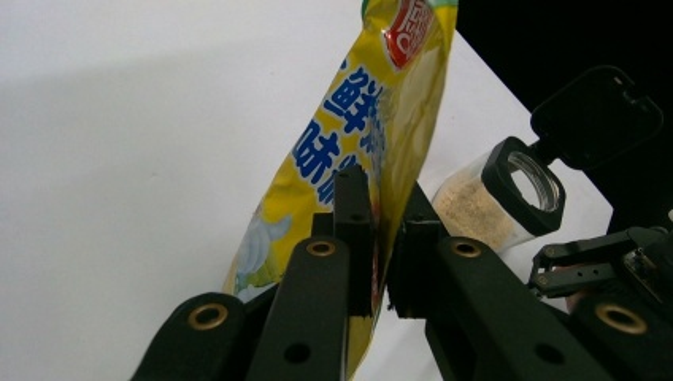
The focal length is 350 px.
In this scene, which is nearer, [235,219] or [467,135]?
[235,219]

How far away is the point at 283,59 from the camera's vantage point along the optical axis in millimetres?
328

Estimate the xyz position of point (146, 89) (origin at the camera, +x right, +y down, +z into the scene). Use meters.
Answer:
(-0.136, -0.073, 0.246)

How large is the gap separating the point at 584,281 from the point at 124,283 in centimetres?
27.9

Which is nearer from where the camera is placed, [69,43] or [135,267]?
[135,267]

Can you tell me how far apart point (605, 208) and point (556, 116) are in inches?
12.23

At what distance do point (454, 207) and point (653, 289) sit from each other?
137 mm

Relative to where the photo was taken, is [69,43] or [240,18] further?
[240,18]

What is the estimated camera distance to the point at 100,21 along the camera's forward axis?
25.4 cm

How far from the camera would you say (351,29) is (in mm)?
407

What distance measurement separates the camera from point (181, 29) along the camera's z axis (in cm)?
28.7

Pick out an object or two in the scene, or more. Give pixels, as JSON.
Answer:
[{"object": "pouch", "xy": [349, 159]}]

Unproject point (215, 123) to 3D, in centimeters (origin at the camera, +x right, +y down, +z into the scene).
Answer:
(-9.2, -5.1, 26.1)

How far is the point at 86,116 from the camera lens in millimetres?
217

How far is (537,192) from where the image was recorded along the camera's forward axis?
0.956ft

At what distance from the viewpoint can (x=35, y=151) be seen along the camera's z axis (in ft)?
0.64

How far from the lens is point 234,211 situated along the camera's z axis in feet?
0.77
